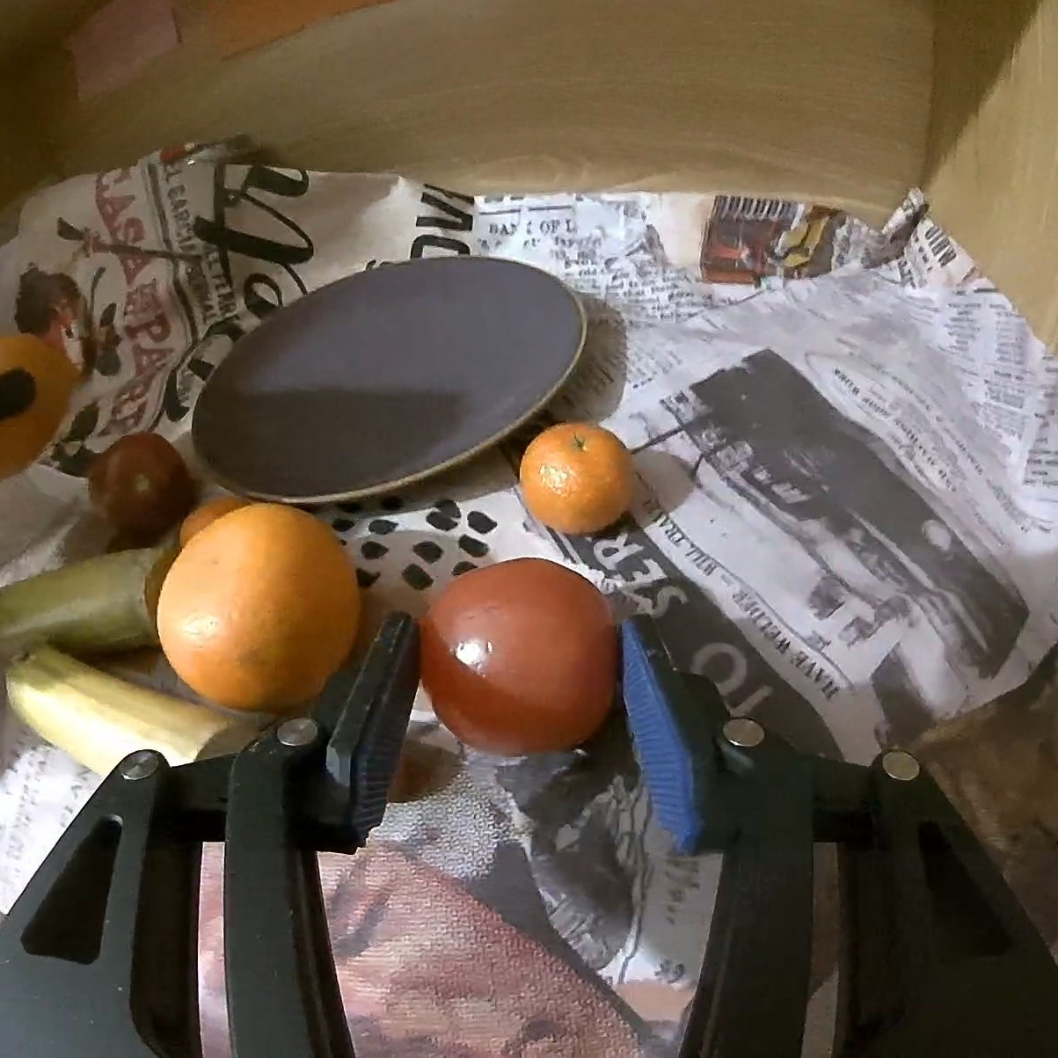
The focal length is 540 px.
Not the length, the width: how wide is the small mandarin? 1.5 in.
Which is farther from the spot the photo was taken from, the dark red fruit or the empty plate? The empty plate.
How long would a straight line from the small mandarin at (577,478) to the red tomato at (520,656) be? 3.0 in.
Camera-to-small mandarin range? 6.5 in.
